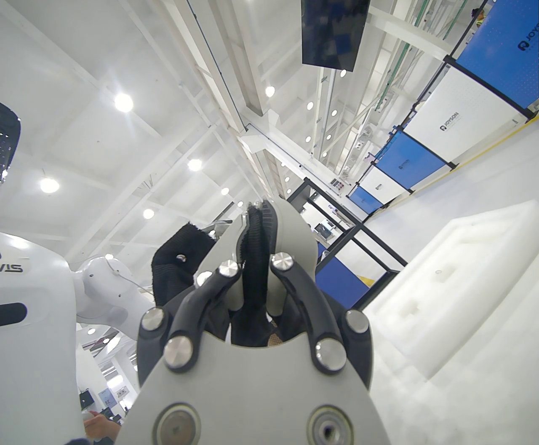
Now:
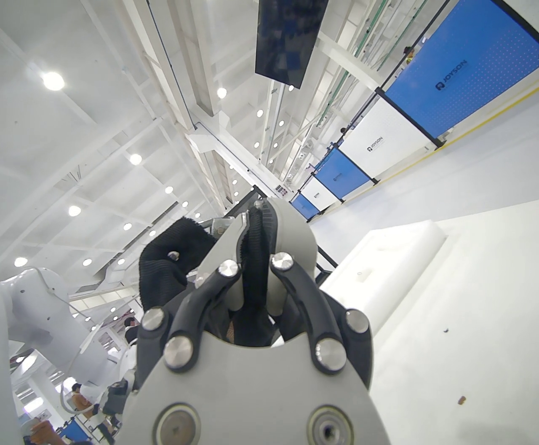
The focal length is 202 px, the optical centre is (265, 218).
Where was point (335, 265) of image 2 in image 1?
[404, 264]
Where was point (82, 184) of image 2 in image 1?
[154, 190]
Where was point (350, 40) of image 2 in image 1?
[408, 10]
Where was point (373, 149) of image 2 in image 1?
[448, 128]
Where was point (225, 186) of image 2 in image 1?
[278, 184]
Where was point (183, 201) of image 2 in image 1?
[238, 201]
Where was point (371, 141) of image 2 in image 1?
[444, 119]
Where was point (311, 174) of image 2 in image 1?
[371, 164]
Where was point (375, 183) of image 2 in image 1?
[453, 167]
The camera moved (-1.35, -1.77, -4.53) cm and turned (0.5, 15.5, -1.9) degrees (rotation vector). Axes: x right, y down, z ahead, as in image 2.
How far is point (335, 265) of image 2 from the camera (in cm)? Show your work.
Match in image 1: (404, 264)
Lens distortion: small
Without the rotation = (404, 264) rotated by (-0.5, -15.5, 1.9) degrees = (334, 263)
Shift in y = 263 − 265 = -2 px, too small to triangulate
Depth by eye ≈ 101.5 cm
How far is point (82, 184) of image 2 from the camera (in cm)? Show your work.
Match in image 1: (154, 190)
Lens distortion: too large to triangulate
Depth by eye ≈ 273.1 cm
